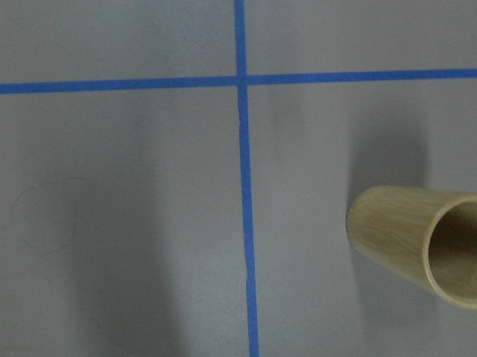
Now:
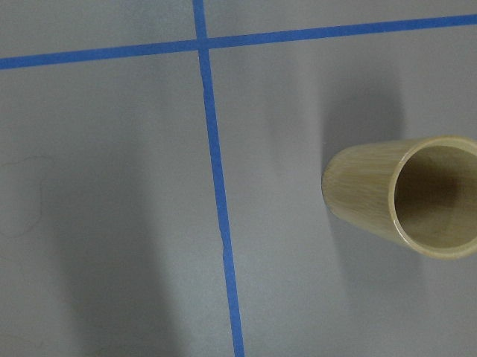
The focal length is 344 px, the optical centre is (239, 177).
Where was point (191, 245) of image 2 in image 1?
[217, 271]
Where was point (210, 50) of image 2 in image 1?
[248, 86]
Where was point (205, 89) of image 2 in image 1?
[241, 123]
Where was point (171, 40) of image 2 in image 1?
[212, 74]
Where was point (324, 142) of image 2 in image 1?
[351, 180]
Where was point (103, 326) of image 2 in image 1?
[126, 345]
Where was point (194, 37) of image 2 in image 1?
[234, 73]
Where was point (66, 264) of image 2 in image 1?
[95, 283]
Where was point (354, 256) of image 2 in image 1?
[372, 292]
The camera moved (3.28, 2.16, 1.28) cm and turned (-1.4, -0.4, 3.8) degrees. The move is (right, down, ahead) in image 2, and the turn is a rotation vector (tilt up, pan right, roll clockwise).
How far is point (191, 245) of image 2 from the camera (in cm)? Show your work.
Match in image 1: (217, 271)
Lens distortion: small
Corrected for the turn = (217, 271) rotated by (1.4, 0.4, -3.8) degrees = (225, 263)
Shift in x = 225 - 191 = 34 px
Pixels from centre = 225 - 239 = -14 px
Depth = (focal length · move right - pixels from centre · move ahead) / shift = (344 · 3.28 - (-14) · 1.28) / 34 = (1128.32 - (-17.92)) / 34 = 1146.24 / 34 = 33.7 cm
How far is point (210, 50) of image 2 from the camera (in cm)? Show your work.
Match in image 1: (248, 86)
Lens distortion: small
Corrected for the turn = (248, 86) rotated by (1.4, 0.4, -3.8) degrees = (244, 76)
Shift in x = 244 - 210 = 34 px
Pixels from centre = 244 - 239 = 5 px
Depth = (focal length · move right - pixels from centre · move ahead) / shift = (344 · 3.28 - 5 · 1.28) / 34 = (1128.32 - 6.4) / 34 = 1121.92 / 34 = 33.0 cm
